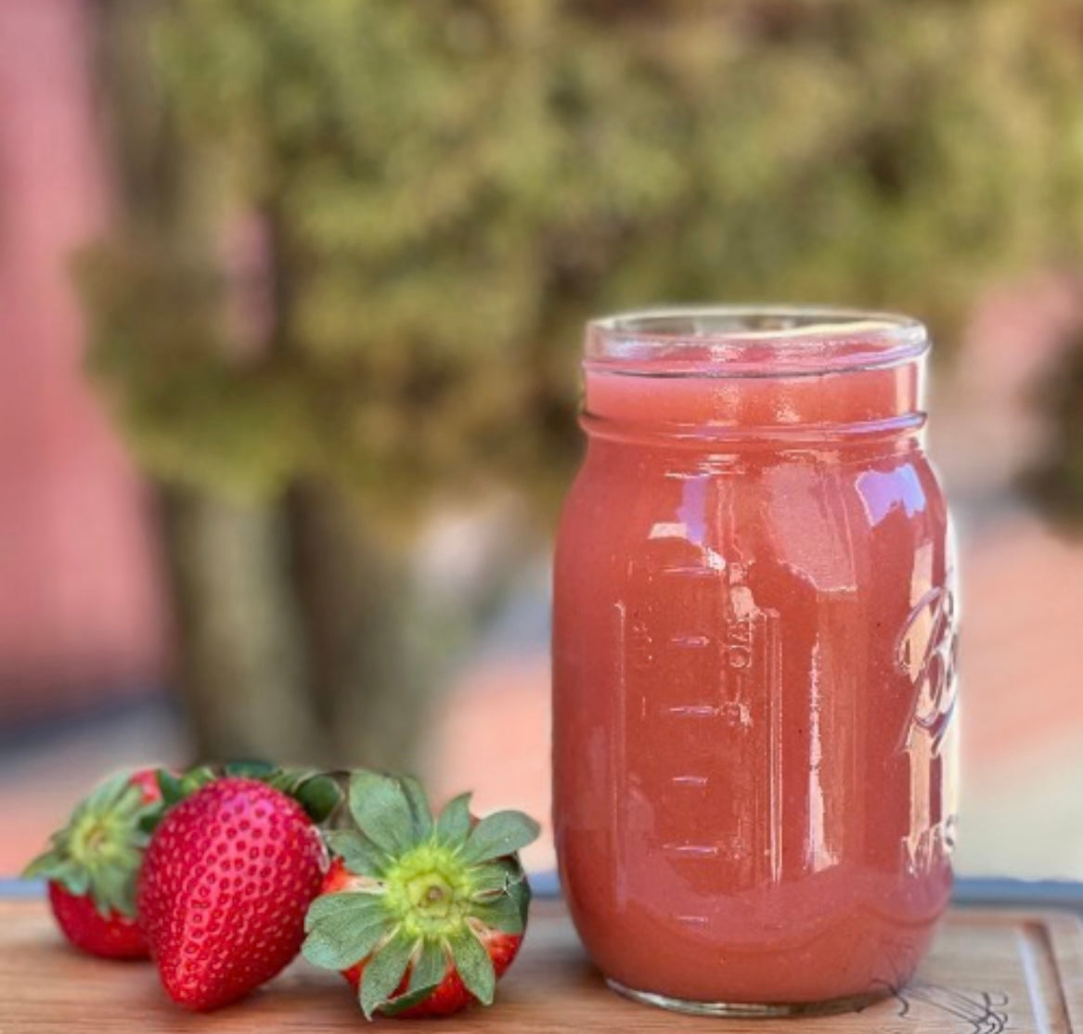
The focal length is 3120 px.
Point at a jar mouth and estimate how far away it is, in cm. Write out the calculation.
Position in the image: (751, 342)
Opposite edges: (588, 344), (926, 338)
Span in pixels = √((926 − 588)² + (344 − 338)²) = 338 px
Actual span ≈ 6.6 cm
Distance from the camera = focal length × actual span ÷ span in pixels = 3120 × 6.6 ÷ 338 = 60.9 cm
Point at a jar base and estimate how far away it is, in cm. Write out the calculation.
Position in the image: (748, 1005)
Opposite edges: (610, 988), (889, 996)
Span in pixels = √((889 − 610)² + (996 − 988)²) = 279 px
Actual span ≈ 5.5 cm
Distance from the camera = focal length × actual span ÷ span in pixels = 3120 × 5.5 ÷ 279 = 61.5 cm
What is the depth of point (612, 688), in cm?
61.3
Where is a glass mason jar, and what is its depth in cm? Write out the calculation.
Position in the image: (754, 659)
Opposite edges: (754, 313), (754, 1012)
Span in pixels = 1012 − 313 = 699 px
Actual span ≈ 13.6 cm
Distance from the camera = focal length × actual span ÷ span in pixels = 3120 × 13.6 ÷ 699 = 60.7 cm
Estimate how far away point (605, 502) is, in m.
0.616
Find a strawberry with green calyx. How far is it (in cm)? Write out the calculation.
Position in the image: (419, 899)
Opposite edges: (400, 1014), (419, 785)
Span in pixels = √((419 − 400)² + (1014 − 785)²) = 230 px
Actual span ≈ 4.5 cm
Distance from the camera = focal length × actual span ÷ span in pixels = 3120 × 4.5 ÷ 230 = 61.0 cm
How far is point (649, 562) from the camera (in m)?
0.604
